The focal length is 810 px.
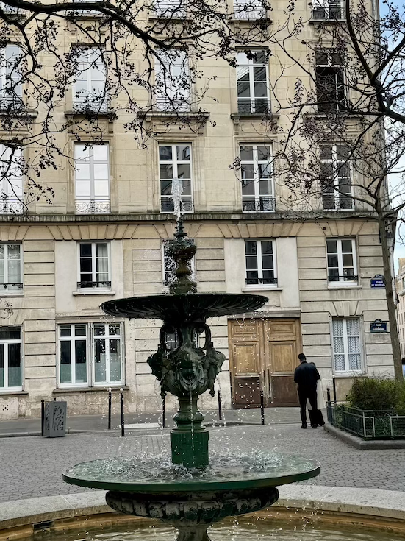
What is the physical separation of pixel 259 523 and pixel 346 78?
16971 millimetres

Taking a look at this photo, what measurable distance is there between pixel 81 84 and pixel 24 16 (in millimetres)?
20101

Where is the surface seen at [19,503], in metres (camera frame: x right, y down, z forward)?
(-1.73, 2.19, 7.52)

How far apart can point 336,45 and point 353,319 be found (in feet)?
36.6

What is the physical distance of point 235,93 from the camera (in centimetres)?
3112

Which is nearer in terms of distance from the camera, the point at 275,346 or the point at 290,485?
the point at 290,485

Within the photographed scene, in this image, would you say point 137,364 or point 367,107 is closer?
point 367,107

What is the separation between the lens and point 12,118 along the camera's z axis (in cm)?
1263

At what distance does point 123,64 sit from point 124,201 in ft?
59.4

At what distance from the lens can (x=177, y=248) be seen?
7.46 metres

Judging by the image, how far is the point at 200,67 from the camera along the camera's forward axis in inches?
1232

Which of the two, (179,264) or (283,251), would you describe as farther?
(283,251)

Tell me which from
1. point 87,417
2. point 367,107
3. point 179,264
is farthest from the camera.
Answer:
point 87,417

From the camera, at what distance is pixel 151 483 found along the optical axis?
16.7 ft

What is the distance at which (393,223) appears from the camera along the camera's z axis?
2697 centimetres

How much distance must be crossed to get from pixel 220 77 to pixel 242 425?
14.6 metres

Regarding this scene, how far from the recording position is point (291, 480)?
5.28 metres

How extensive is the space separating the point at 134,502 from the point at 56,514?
2308 millimetres

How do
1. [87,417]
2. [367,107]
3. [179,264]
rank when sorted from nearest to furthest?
[179,264] < [367,107] < [87,417]

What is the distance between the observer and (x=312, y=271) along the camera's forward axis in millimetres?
30452

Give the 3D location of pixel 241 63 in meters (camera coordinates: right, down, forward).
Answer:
(1.54, -8.25, 32.38)

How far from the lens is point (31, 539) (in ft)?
23.7

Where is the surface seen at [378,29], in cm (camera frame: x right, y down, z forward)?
(317, -434, 1469)
